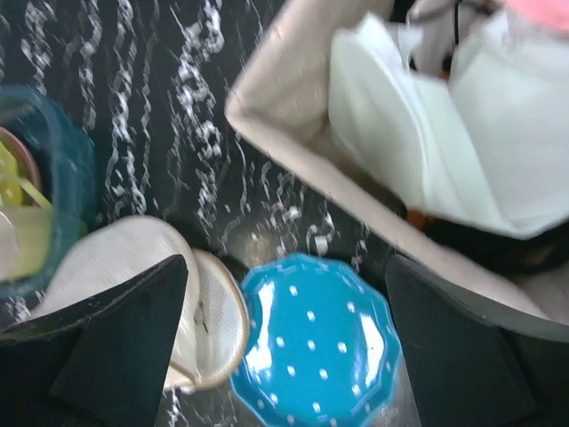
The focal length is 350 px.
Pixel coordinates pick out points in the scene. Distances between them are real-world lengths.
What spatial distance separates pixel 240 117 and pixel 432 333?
174 millimetres

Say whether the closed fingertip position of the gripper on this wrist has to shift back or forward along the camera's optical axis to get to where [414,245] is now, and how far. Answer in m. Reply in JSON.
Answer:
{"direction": "forward", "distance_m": 0.045}

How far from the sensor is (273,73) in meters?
0.232

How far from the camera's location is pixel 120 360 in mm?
91

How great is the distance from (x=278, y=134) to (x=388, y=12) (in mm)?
189

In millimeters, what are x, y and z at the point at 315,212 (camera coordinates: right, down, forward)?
(30, -6, 393)

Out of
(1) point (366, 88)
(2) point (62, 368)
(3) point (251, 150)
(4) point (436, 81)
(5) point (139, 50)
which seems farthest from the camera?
(5) point (139, 50)

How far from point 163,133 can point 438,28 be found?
33.4 centimetres

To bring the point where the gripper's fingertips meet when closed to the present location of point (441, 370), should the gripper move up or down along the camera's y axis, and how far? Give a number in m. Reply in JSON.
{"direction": "down", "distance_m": 0.023}

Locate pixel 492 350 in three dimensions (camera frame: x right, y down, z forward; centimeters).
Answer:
(4.2, 2.8, 7.1)

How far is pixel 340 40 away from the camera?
10.56 inches

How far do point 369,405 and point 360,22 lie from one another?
1.188 ft

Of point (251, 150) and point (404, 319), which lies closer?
point (404, 319)

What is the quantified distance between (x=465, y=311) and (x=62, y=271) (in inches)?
16.74

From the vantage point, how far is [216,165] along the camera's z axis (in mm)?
427

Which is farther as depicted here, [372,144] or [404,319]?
[372,144]

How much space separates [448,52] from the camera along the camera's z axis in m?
0.277

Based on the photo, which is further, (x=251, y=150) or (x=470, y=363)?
(x=251, y=150)

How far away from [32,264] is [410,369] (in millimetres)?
422

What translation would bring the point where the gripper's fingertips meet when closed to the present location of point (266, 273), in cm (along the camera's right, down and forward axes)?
(-2.3, 4.3, 23.9)

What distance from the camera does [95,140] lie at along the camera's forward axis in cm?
47.8

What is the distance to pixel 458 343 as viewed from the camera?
85mm

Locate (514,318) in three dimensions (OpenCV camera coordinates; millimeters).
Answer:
(52, 23, 79)

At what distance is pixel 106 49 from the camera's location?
0.477 meters

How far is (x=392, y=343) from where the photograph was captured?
0.349 m

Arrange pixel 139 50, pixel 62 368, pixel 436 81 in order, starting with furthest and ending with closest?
pixel 139 50 > pixel 436 81 > pixel 62 368

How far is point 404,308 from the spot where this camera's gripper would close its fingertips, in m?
0.052
